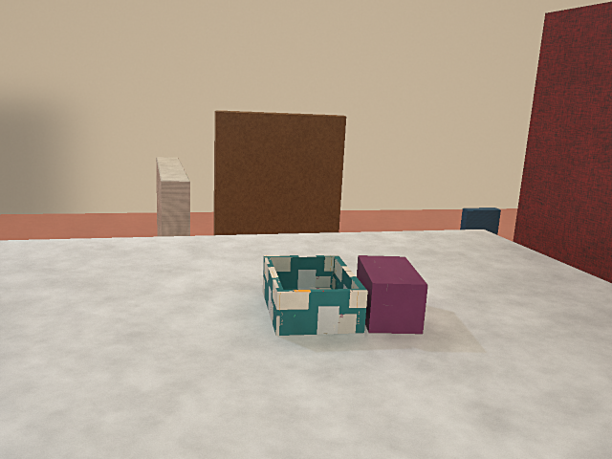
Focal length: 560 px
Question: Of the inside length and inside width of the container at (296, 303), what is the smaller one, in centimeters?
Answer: 9.0

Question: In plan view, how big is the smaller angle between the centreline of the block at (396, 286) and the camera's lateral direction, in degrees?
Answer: 87

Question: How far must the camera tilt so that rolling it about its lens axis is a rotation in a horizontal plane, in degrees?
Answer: 76

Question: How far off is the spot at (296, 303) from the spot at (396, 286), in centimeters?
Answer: 11.8

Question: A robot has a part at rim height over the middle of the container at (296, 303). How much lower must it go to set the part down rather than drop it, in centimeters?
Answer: 4.5

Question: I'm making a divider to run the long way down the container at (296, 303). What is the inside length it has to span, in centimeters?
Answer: 12.9

